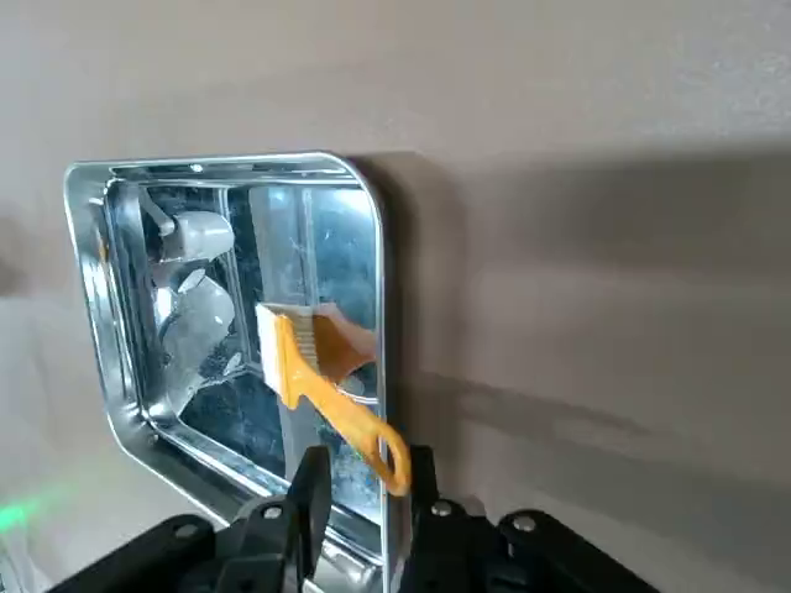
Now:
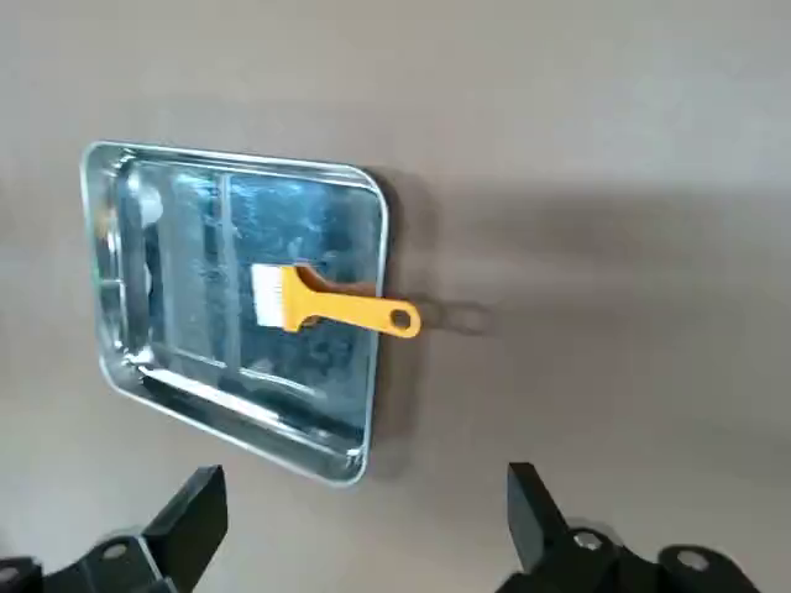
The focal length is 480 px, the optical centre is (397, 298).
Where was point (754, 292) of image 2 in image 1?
out of view
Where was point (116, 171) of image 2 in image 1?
[103, 197]
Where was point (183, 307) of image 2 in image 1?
[185, 355]
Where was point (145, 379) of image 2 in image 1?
[156, 441]
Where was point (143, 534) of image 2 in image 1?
on the gripper
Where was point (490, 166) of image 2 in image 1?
[554, 124]
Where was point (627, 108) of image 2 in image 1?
out of view
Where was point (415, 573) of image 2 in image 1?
out of view
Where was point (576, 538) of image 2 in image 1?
on the gripper
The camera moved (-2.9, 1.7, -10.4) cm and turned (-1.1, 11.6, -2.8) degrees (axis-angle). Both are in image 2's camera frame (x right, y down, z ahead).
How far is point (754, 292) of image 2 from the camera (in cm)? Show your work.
Same point in image 1: out of view, so can't triangulate
Depth by eye ≈ 21.1 cm
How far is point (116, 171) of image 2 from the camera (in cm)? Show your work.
Same point in image 1: (103, 197)
Lens distortion: small
Corrected for the turn = (103, 197) rotated by (1.1, -11.6, 2.8) degrees = (-47, 150)
Shift in x = -47 - 116 = -163 px
Pixels from centre = -47 - 397 = -444 px
Depth = (focal length * move right - pixels from centre * move ahead) / shift = (480 * (-2.9) - (-444) * (-10.4)) / (-163) = (-1392 - 4617.6) / (-163) = -6009.6 / (-163) = 36.9 cm
